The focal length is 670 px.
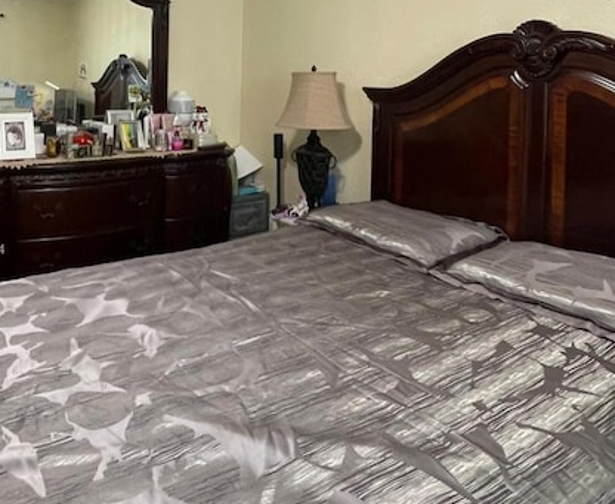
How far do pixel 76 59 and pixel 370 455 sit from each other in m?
3.05

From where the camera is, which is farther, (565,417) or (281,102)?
(281,102)

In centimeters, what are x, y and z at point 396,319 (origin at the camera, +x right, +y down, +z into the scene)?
(25, 19, 190)

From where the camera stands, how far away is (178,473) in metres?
1.12

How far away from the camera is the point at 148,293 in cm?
203

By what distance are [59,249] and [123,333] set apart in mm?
1678

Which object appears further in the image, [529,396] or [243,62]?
[243,62]

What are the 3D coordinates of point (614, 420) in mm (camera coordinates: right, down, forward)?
(631, 347, 1410)

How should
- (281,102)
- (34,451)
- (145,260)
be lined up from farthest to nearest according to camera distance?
(281,102) → (145,260) → (34,451)

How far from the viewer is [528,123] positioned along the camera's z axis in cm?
254

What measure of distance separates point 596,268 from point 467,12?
134 cm

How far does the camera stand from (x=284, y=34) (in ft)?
12.8

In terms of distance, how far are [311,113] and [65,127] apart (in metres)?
1.36

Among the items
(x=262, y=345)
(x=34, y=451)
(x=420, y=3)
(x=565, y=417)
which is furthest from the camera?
(x=420, y=3)

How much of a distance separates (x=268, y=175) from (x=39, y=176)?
4.90 ft

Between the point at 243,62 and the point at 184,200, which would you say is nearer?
the point at 184,200

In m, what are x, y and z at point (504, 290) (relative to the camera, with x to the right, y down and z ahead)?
(0.60, 0.12, 2.09)

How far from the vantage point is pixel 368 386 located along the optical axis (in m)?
1.49

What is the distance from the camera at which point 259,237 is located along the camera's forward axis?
2.72m

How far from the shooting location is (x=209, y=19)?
412 cm

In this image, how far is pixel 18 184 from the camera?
3.05m

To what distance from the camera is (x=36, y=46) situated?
11.3 ft

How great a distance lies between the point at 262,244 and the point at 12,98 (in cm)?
173
